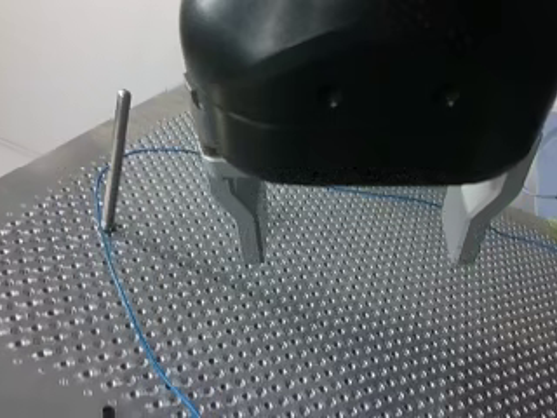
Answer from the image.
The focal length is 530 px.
Q: Depth check: is the point at x=185, y=100 in front of the point at x=397, y=397 from the camera's point of view? True or false?
A: false
Q: Can you tell how far the upright metal post near x=119, y=157 is from the camera, in metres?
A: 0.529 m
Q: Distance of the point at x=204, y=270 from the lens, in metres?
A: 0.561 m
Q: What's the camera depth reading for the point at x=552, y=394, in metres?
A: 0.542 m
Q: i need the depth for the point at x=167, y=49
Answer in metres.
A: 1.461 m
Q: ok so the point at x=430, y=237 and the point at x=14, y=79, which one is further away from the camera in this shot
A: the point at x=14, y=79
